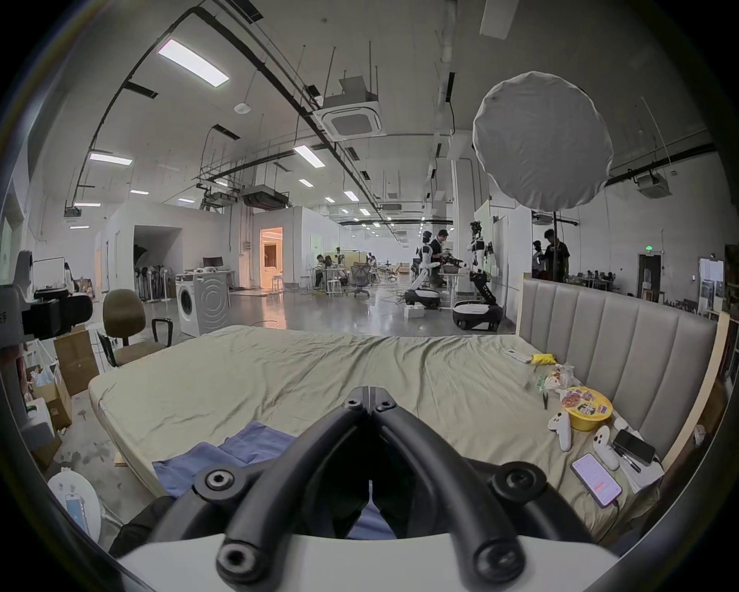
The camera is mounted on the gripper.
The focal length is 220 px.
Q1. The spot at (459, 338) or the shirt at (239, 452): which one is farther away from the camera? Answer in a sentence.
A1. The spot at (459, 338) is deeper.

